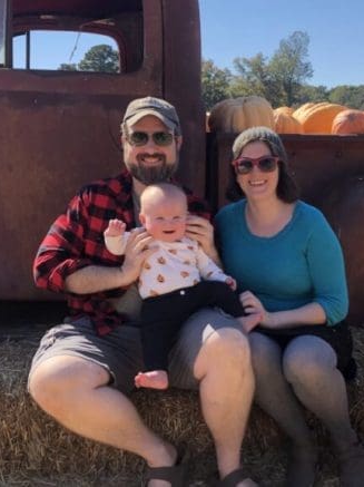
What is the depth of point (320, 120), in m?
4.234
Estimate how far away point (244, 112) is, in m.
3.625
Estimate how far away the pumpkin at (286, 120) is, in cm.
388.0
